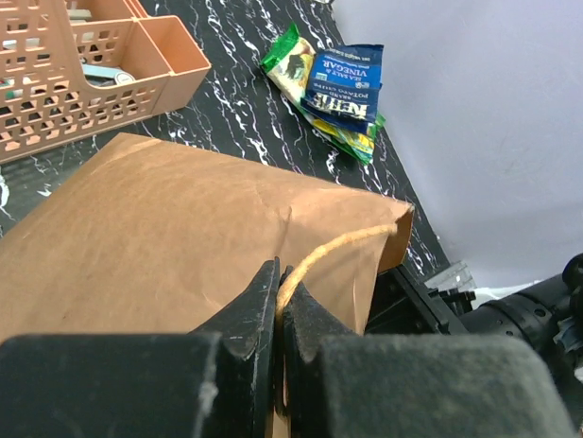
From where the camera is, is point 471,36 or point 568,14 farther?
point 471,36

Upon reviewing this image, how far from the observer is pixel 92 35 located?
16.66 inches

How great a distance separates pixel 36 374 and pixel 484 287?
934mm

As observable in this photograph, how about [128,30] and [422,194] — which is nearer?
[128,30]

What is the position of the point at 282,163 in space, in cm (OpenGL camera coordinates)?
(-1.5, 9.5, -63.2)

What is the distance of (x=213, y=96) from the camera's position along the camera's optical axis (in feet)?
1.945

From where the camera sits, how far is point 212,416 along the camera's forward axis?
0.035 metres

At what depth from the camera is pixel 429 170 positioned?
866 millimetres

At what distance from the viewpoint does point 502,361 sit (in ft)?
0.104

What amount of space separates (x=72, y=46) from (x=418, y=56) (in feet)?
2.477

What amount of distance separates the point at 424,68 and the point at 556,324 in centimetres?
74.7

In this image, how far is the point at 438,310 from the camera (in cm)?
22.1

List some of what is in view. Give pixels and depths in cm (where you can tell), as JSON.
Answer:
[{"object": "green packet", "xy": [291, 59], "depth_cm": 68.5}, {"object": "twine handle", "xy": [338, 242]}, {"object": "blue packet", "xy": [346, 84], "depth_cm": 72.6}]

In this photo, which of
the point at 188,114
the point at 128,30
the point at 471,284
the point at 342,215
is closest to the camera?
the point at 342,215

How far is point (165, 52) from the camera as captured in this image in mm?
519

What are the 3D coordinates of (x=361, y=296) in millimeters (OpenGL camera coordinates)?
(27, -30, -142)

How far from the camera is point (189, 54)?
0.498 meters

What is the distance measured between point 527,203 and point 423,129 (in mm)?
272
